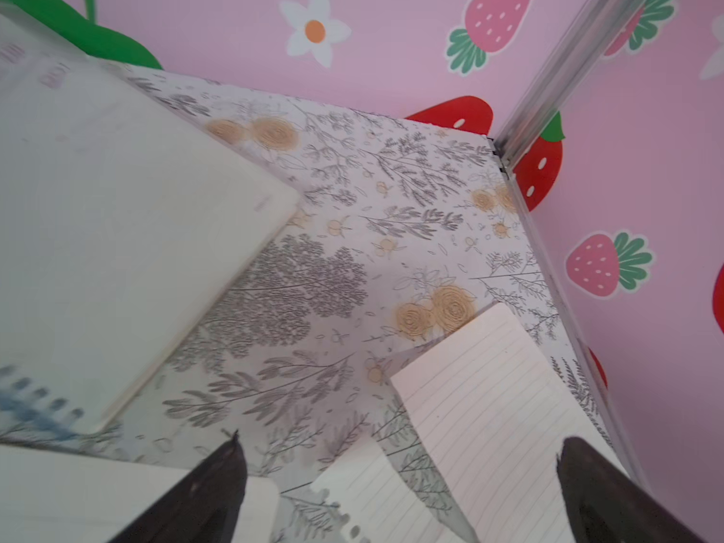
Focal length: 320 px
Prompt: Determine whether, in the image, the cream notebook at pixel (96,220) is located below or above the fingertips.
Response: above

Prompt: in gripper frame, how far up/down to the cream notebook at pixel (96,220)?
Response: 28 mm up

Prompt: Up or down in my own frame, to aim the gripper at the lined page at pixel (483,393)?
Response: down

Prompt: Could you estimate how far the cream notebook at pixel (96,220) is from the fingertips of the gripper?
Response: 232 mm

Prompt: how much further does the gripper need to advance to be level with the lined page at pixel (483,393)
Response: 136 mm

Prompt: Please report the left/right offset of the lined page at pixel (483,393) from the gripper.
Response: 67 mm right

